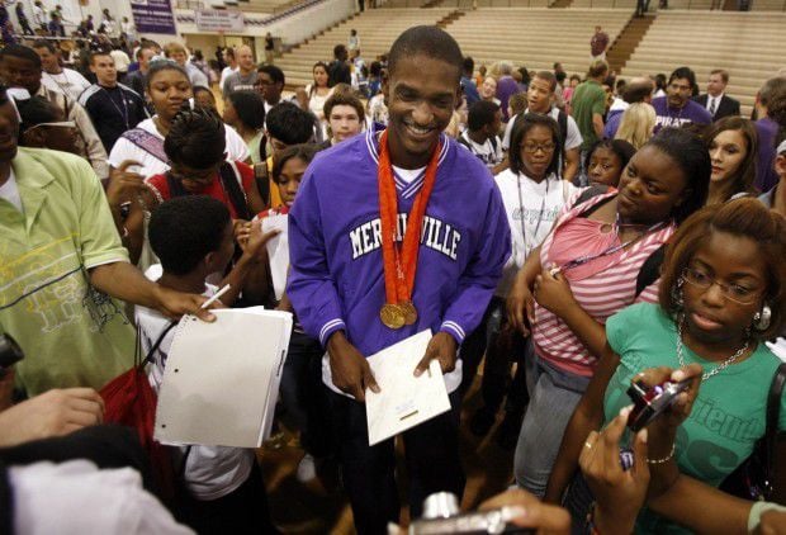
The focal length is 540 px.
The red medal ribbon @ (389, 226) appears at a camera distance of 1.178 m.
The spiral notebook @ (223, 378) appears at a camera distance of 1.052 m.
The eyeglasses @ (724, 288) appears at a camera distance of 0.984 m.
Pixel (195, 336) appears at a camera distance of 1.042 m.
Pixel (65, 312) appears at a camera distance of 1.141 m.
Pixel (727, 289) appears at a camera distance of 0.983 m.
